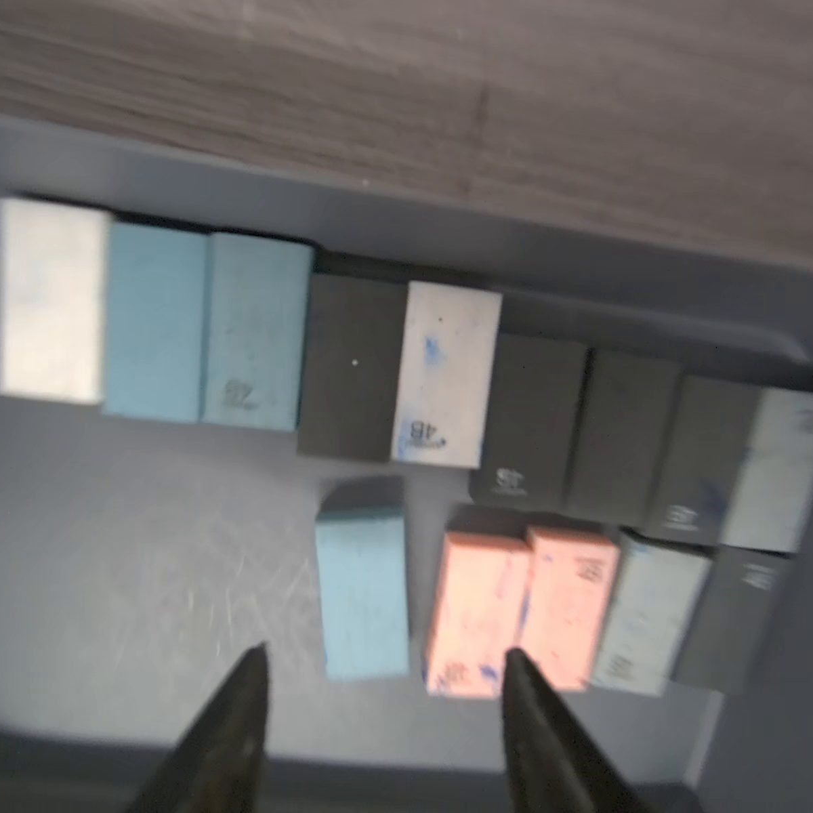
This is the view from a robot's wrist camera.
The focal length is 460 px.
Estimate the blue eraser @ <364, 597>'s real width, not how big it looks in the image. I need it in cm. Format: JSON
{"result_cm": 2.4}
The blue eraser @ <364, 597> — how long is it in cm? Format: JSON
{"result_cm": 4.6}
Say the depth of the blue eraser @ <364, 597>. I need it in cm. Format: JSON
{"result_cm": 12.7}
